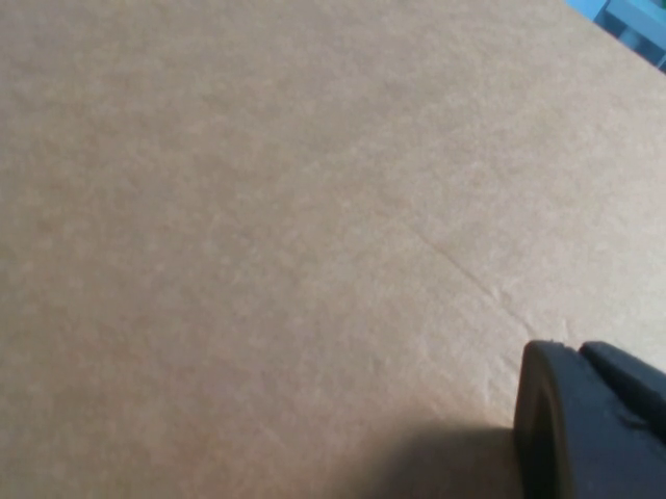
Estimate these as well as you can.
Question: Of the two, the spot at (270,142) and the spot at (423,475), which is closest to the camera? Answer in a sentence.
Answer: The spot at (423,475) is nearer the lens.

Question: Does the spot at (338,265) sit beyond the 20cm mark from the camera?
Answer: no

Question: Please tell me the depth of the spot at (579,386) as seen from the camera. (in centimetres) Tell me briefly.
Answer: 9.7cm or so.

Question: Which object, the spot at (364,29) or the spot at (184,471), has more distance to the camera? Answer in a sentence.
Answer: My answer is the spot at (364,29).

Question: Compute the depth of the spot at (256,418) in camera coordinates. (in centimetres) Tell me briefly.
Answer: Somewhere near 10.5cm.

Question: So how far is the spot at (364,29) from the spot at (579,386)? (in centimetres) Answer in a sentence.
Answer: They're about 12.6cm apart.

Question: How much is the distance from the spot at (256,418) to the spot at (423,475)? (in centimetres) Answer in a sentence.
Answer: The distance is about 3.0cm.

